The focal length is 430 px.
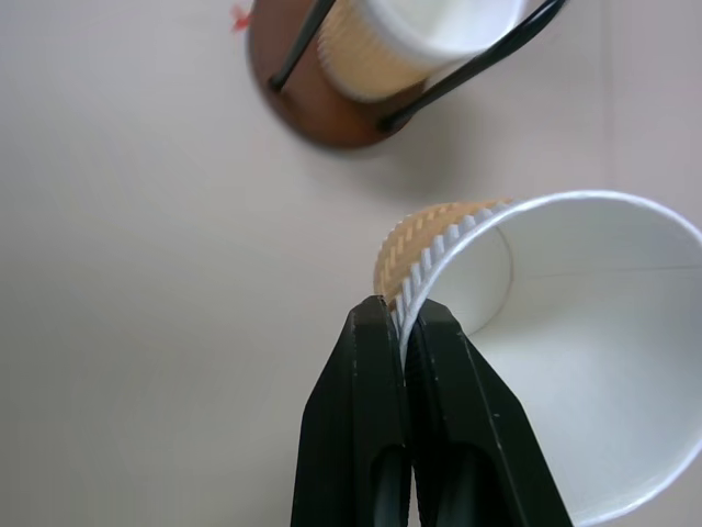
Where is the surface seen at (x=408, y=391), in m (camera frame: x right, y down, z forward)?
(0.011, 0.022, 0.074)

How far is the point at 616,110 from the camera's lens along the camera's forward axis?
1.083 ft

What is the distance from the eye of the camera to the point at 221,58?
0.743 feet

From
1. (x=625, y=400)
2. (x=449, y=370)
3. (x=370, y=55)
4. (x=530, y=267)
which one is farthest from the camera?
(x=370, y=55)

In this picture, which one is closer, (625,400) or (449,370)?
(449,370)

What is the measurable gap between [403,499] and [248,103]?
218 mm

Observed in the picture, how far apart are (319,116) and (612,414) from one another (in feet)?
0.642

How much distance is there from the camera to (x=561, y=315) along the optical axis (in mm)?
123

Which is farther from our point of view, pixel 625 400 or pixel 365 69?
pixel 365 69

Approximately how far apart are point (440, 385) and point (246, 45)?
0.224 meters

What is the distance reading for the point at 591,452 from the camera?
0.095 metres

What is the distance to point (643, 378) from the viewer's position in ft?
0.316

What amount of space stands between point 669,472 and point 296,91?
220 millimetres

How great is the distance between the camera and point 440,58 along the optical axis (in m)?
0.164

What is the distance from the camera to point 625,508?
0.083m

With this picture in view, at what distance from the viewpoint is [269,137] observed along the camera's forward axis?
0.776ft

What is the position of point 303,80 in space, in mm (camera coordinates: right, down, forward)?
(-23, -100, 234)

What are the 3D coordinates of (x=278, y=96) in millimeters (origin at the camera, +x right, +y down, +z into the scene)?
(-36, -91, 231)

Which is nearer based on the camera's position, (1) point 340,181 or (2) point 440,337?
(2) point 440,337

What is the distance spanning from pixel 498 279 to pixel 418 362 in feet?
0.257

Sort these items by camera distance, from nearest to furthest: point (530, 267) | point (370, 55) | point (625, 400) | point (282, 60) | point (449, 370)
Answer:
point (449, 370)
point (625, 400)
point (530, 267)
point (370, 55)
point (282, 60)

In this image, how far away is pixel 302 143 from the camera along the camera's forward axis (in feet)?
0.796
